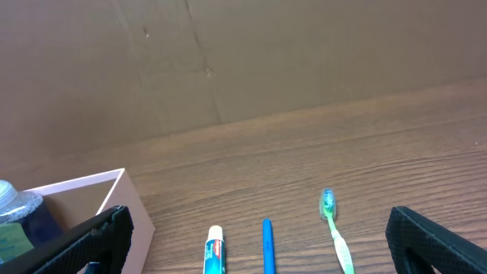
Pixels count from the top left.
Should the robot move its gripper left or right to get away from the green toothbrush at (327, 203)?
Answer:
left
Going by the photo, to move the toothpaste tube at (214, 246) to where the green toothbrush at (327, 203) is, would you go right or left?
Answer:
right
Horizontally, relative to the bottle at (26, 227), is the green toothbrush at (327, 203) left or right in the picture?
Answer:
right
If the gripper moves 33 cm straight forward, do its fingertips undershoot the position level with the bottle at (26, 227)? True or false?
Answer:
False
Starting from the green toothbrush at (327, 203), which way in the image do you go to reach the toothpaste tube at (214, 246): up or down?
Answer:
down
